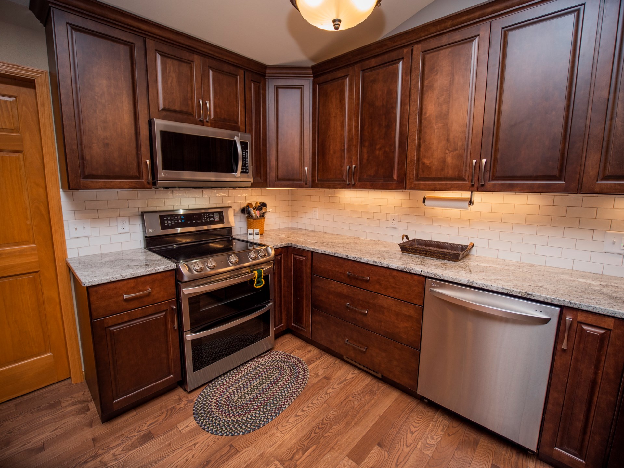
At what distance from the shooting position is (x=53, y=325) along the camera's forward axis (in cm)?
211

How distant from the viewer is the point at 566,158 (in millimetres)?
1527

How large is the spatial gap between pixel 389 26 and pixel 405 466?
2.69m

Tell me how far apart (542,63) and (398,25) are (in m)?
0.96

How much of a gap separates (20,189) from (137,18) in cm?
132

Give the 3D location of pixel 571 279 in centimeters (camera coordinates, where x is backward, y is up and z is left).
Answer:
(-162, -25, -142)

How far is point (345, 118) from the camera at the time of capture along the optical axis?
2.41 meters

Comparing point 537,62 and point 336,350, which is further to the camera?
point 336,350

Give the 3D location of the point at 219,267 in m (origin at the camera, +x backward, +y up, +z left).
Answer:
(-1.99, -0.23, 0.62)

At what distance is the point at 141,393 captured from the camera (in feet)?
6.09

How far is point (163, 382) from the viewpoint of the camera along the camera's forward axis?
1.95m

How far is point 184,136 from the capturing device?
2055 mm

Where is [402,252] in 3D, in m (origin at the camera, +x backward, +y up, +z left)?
(-2.21, -0.14, -0.68)

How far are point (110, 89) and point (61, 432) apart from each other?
2048mm

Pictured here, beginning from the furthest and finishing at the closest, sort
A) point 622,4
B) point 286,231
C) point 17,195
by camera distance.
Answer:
point 286,231 > point 17,195 > point 622,4

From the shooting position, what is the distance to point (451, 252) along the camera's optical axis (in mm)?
1950

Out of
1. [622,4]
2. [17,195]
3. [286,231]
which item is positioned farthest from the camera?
[286,231]

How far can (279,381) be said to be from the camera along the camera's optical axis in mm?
2146

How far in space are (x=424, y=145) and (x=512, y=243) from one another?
885 mm

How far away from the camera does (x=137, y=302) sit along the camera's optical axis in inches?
69.3

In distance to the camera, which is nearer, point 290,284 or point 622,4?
point 622,4

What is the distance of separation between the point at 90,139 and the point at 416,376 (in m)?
2.50
